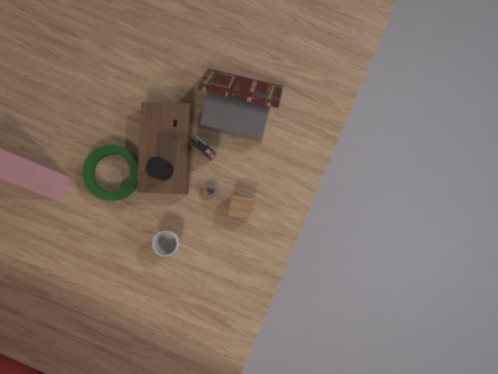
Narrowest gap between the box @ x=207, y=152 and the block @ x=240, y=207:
8.1 centimeters
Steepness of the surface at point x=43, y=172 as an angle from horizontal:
32 deg
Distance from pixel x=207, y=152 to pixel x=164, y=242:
20.7 centimeters
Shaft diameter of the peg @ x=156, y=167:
3.9 centimeters
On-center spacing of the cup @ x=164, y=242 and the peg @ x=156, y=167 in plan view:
14.0 centimeters
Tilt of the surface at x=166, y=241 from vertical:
90 deg
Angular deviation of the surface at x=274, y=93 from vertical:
40 deg
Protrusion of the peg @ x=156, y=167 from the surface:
6.6 centimeters
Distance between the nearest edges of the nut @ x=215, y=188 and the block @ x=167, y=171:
3.0 centimeters
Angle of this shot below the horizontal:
87 deg
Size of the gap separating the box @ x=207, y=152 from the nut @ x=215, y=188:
4.6 centimeters
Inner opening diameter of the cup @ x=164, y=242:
4.5 centimeters
